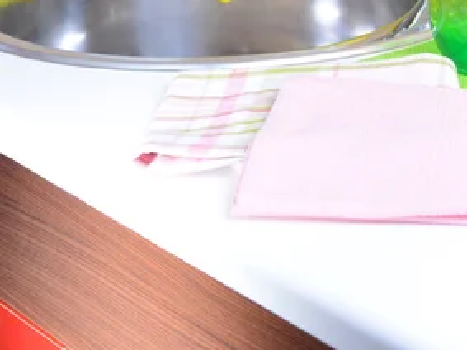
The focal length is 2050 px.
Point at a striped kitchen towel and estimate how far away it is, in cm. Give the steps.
Position in the image: (246, 103)
Opposite edges: (144, 142), (448, 60)
Size in the image = √((448 − 144)² + (142 − 60)²) = 315 px
Physical size ≈ 20.5 cm
Depth = focal length × physical size / size in the image = 2050 × 20.5 / 315 = 133.4 cm
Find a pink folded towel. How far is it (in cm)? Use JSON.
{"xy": [388, 154], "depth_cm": 124.5}
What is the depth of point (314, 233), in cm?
119.7
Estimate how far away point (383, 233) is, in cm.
119.3
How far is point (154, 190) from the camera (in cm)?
126.0
